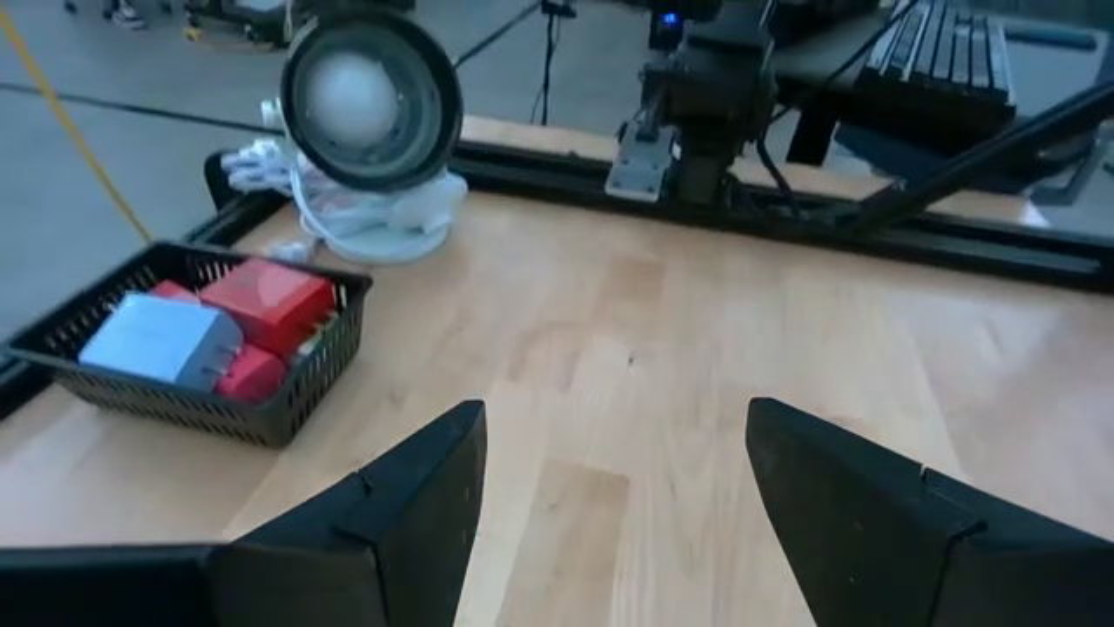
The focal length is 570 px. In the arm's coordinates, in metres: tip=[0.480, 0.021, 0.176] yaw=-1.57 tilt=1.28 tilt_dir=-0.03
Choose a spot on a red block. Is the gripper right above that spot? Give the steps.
Red block: pixel (275, 298)
Going straight down, the gripper lands: below the image
Error right in the image ≈ -0.162 m
Error up in the image ≈ 0.182 m
Image right, in the arm's axes = (cos(yaw), sin(yaw)) = (cos(-1.57), sin(-1.57)) = (0.001, -1.000)
Image up, in the arm's axes = (-sin(yaw), cos(yaw)) = (1.000, 0.001)
Move = error right * image right + error up * image up = -0.162 * (0.001, -1.000) + 0.182 * (1.000, 0.001) = (0.182, 0.162) m
Goal = tip + move = (0.480, 0.021) + (0.182, 0.162) = (0.662, 0.183) m
Length of the move = sqrt(0.182^2 + 0.162^2) = 0.244 m
Lined up (within 0.02 m)? 0.244 >= 0.02, so no
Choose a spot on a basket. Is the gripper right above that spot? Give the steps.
Basket: pixel (265, 424)
Going straight down, the gripper lands: below the image
Error right in the image ≈ -0.151 m
Error up in the image ≈ 0.121 m
Image right, in the arm's axes = (cos(yaw), sin(yaw)) = (cos(-1.57), sin(-1.57)) = (0.001, -1.000)
Image up, in the arm's axes = (-sin(yaw), cos(yaw)) = (1.000, 0.001)
Move = error right * image right + error up * image up = -0.151 * (0.001, -1.000) + 0.121 * (1.000, 0.001) = (0.121, 0.151) m
Goal = tip + move = (0.480, 0.021) + (0.121, 0.151) = (0.601, 0.172) m
Length of the move = sqrt(0.121^2 + 0.151^2) = 0.193 m
Lined up (within 0.02 m)? 0.193 >= 0.02, so no
